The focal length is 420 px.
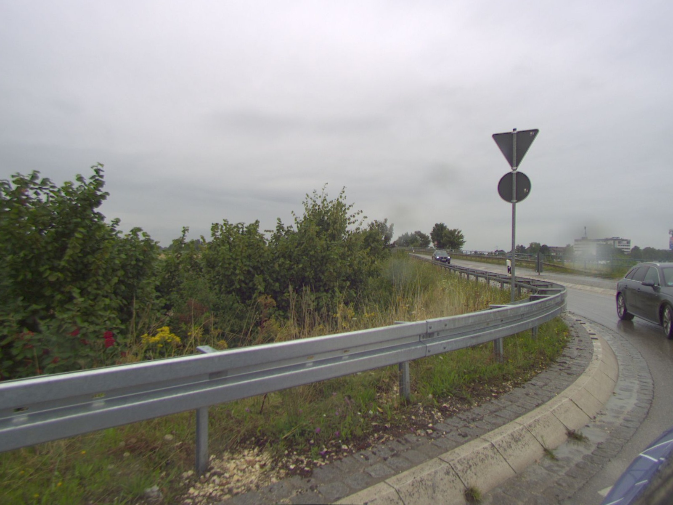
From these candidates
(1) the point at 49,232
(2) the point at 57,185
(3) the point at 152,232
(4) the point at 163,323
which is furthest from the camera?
(4) the point at 163,323

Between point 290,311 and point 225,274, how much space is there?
4.81 feet

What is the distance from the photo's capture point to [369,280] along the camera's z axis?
36.7 feet

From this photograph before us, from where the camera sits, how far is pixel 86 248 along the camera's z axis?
5685mm

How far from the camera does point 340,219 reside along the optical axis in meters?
9.89

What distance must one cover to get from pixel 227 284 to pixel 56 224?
10.4 ft

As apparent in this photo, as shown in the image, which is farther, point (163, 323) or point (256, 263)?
point (163, 323)

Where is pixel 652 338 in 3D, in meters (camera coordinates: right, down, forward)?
(5.84, 1.52, 8.03)

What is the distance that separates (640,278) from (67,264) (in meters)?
11.6

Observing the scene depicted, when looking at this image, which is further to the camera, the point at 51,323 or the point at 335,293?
the point at 335,293

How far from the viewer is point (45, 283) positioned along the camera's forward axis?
573 centimetres

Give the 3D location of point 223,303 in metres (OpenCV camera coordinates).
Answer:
(-2.10, 0.90, 7.61)

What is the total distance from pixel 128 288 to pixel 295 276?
3106 millimetres

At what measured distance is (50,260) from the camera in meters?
5.27

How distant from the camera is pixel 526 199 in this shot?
8.79 meters

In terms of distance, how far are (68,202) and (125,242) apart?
99 centimetres

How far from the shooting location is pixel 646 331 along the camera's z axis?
875 centimetres

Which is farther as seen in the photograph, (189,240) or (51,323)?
(189,240)

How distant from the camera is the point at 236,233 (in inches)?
357

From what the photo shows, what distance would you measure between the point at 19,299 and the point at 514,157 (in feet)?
27.3

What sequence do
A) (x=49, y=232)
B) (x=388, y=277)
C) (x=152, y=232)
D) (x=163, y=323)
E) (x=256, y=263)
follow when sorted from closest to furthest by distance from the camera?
(x=49, y=232)
(x=152, y=232)
(x=256, y=263)
(x=163, y=323)
(x=388, y=277)

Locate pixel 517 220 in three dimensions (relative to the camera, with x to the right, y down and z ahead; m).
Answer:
(3.48, -0.59, 8.22)

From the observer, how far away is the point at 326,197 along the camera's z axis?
10.6 m
